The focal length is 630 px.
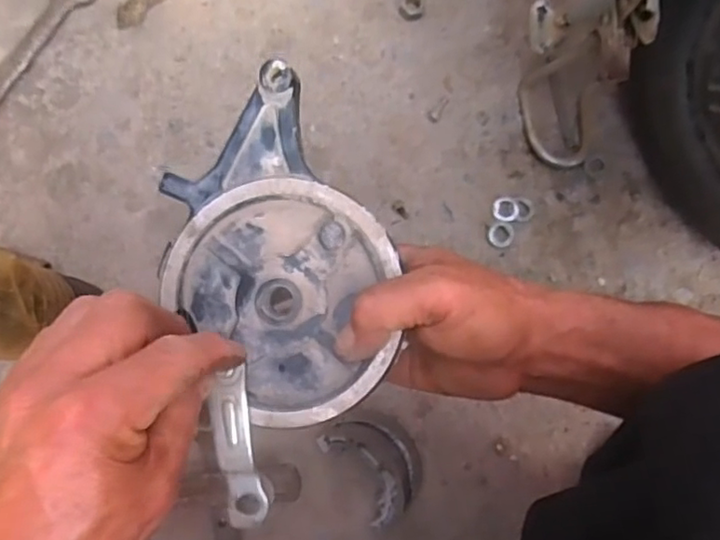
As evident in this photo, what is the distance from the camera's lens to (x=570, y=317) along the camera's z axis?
1.014ft

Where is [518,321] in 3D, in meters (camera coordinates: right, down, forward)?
(0.075, 0.025, 0.298)

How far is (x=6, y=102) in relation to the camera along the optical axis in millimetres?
607

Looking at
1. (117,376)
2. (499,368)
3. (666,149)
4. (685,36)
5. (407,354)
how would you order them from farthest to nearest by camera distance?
1. (666,149)
2. (685,36)
3. (407,354)
4. (499,368)
5. (117,376)

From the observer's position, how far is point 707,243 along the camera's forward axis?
61.8cm

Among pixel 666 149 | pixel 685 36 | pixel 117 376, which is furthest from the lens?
pixel 666 149

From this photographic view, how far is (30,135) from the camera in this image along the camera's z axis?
60.7cm

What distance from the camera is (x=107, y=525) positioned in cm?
23.8

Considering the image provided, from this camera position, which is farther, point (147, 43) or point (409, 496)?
point (147, 43)

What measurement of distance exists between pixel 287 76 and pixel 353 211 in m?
0.076

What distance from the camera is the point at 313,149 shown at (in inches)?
23.84

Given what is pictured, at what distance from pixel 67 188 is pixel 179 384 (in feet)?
1.386

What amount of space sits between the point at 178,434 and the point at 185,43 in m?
0.480

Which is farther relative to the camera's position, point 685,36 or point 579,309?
point 685,36

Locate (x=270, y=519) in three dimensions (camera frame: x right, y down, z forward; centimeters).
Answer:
(-7.9, 22.2, 55.5)

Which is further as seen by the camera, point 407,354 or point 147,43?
point 147,43

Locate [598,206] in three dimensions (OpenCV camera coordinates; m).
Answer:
(0.236, -0.063, 0.620)

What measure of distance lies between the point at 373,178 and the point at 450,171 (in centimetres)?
7.6

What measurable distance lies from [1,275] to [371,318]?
273 millimetres

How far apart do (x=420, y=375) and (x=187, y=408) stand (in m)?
0.126

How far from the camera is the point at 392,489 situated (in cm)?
52.8

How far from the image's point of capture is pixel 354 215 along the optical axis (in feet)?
1.029

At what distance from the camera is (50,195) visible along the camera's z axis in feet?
1.970
